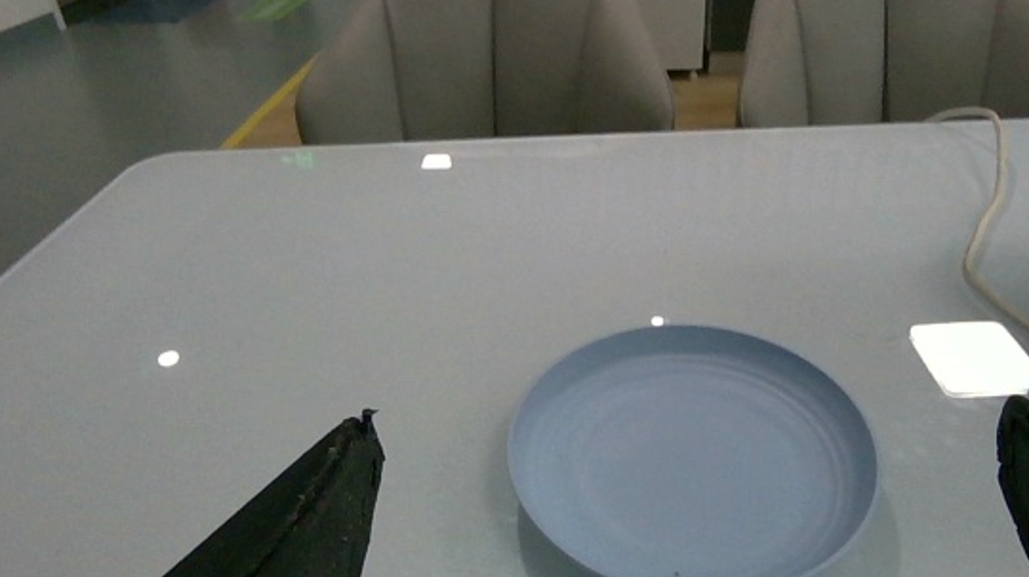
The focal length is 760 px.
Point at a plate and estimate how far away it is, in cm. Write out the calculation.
Position in the image: (688, 461)
Endpoints: (509, 463), (875, 463)
Size in the image = 875 - 509 = 366 px
Physical size ≈ 19.3 cm
Depth = focal length × physical size / size in the image = 760 × 19.3 / 366 = 40.1 cm
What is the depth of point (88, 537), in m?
0.40
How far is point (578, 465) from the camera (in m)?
0.42
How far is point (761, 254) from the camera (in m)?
0.62
